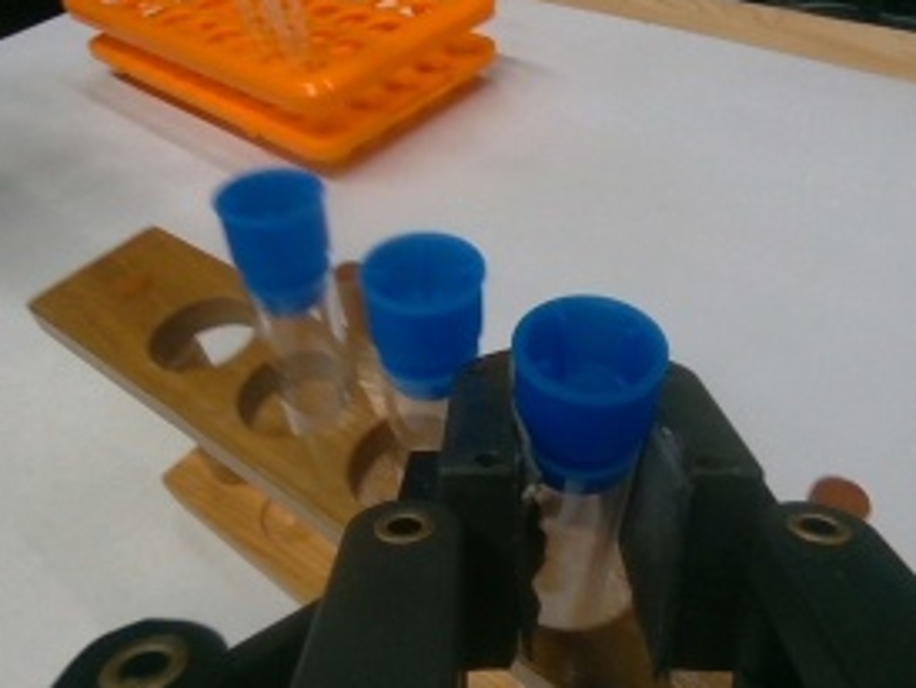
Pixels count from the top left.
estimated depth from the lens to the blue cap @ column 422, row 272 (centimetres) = 8.1
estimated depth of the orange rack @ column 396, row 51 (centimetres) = 32.7
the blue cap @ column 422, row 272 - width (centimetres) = 1.2
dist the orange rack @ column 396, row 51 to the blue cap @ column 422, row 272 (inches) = 11.2
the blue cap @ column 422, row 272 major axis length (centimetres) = 2.0
